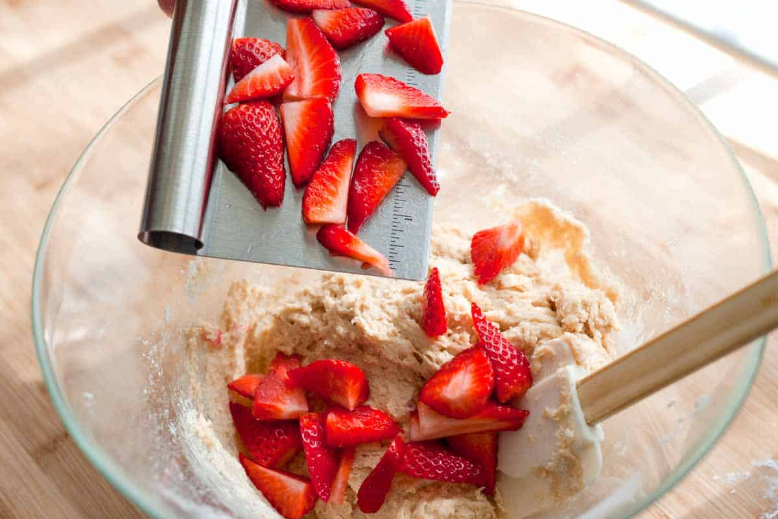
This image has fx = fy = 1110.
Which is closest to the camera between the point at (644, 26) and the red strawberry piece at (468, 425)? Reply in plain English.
The red strawberry piece at (468, 425) is closer.
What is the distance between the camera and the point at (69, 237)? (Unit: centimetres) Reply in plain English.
About 37.0 cm.
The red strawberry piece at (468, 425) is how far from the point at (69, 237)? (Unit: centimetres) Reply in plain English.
Around 14.8 cm, point to point.
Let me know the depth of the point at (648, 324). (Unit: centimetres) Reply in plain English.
Depth: 39.2 cm.
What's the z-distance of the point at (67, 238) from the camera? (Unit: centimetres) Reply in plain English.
Depth: 37.0 cm.
